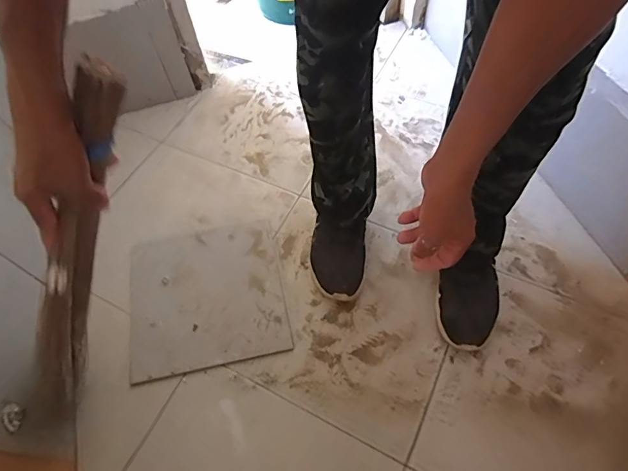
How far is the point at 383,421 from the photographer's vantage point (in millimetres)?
755

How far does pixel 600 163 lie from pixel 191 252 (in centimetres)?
88.8

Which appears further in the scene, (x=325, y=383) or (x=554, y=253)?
(x=554, y=253)

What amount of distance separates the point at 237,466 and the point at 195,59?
103.2cm

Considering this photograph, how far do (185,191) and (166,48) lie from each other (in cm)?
39.0

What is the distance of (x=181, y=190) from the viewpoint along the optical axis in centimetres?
107.5

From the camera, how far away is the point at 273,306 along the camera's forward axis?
870 mm

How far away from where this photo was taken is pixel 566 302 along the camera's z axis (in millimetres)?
867

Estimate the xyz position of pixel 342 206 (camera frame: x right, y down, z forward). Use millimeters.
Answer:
(54, -55, 811)

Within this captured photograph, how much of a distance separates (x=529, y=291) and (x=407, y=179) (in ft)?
1.209

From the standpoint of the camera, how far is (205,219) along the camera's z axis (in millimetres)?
1010

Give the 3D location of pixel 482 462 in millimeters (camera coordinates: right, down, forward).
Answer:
(285, 384, 721)

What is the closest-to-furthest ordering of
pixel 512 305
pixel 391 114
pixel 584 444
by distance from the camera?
pixel 584 444 < pixel 512 305 < pixel 391 114

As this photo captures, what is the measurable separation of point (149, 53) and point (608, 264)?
1187 mm

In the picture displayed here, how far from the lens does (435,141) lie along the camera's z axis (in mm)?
1124

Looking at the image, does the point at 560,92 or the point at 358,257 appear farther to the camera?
the point at 358,257

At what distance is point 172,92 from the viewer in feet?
3.994

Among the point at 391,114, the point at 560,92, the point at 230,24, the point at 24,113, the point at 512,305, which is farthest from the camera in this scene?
the point at 230,24

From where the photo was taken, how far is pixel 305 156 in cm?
108.3

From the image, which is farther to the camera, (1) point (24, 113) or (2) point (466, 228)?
(2) point (466, 228)

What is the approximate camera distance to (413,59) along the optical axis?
4.377ft

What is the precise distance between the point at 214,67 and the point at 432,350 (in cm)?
121.7

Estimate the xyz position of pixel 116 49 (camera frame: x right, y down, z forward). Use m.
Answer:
(-0.485, -0.456, 1.020)
